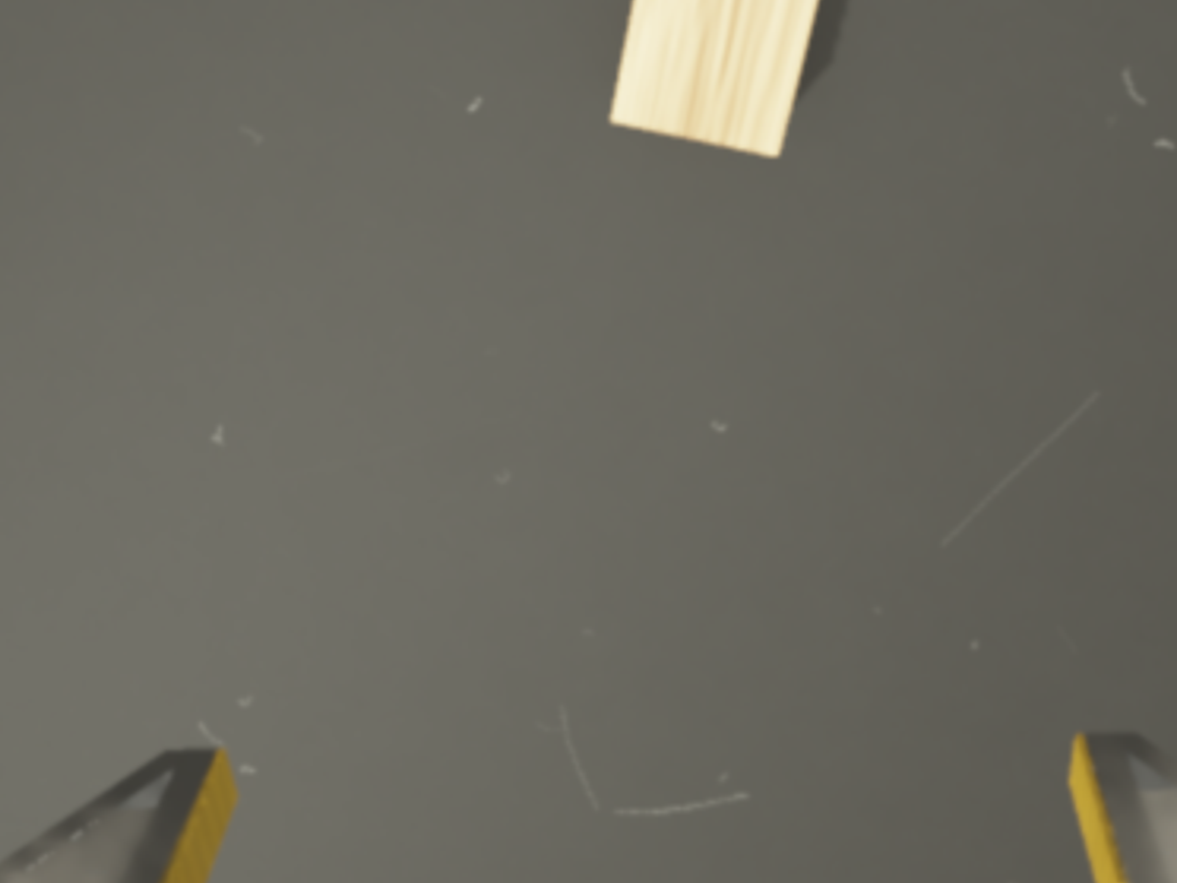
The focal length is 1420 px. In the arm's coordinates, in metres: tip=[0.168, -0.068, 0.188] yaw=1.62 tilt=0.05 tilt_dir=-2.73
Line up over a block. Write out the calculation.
Block: at (716, 42)
Where the gripper would land: (707, 127)
Error right in the image ≈ 0.003 m
Error up in the image ≈ 0.018 m
Image right, in the arm's axes = (cos(yaw), sin(yaw)) = (cos(1.62), sin(1.62)) = (-0.049, 0.999)
Image up, in the arm's axes = (-sin(yaw), cos(yaw)) = (-0.999, -0.049)
Move = error right × image right + error up × image up = 0.003 × (-0.049, 0.999) + 0.018 × (-0.999, -0.049) = (-0.018, 0.002) m
Goal = tip + move = (0.168, -0.068) + (-0.018, 0.002) = (0.150, -0.066) m
Distance to move = √((-0.018)² + 0.002²) = 0.018 m
Lined up before moving (within 0.02 m)? 0.018 < 0.02, so yes
